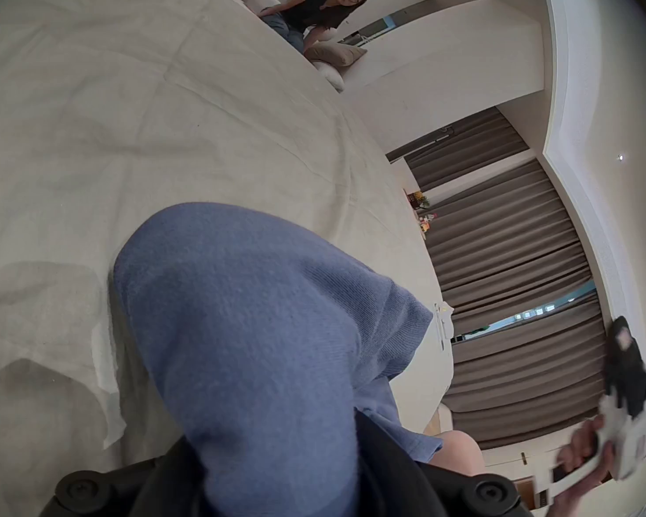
* **the spot at pixel (361, 133) distance from viewpoint:** 0.8 meters.
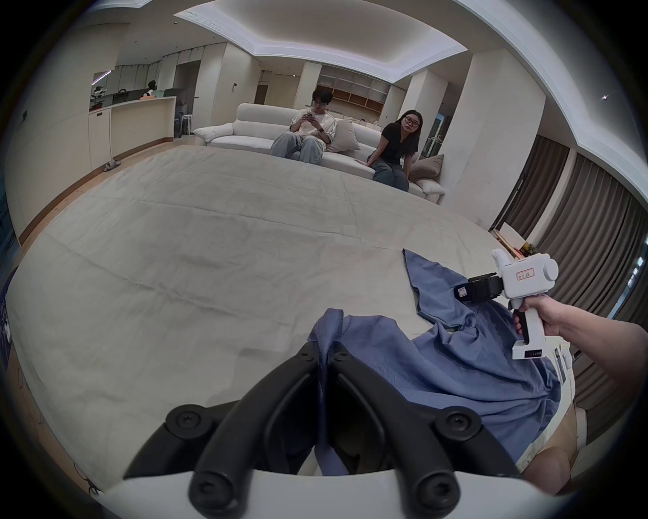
* **the spot at pixel (190, 221) distance from viewpoint:** 0.3 meters.
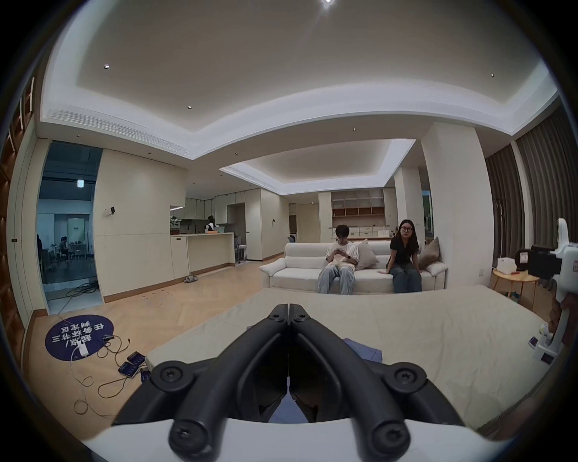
* **the spot at pixel (297, 264) distance from viewpoint:** 2.9 meters.
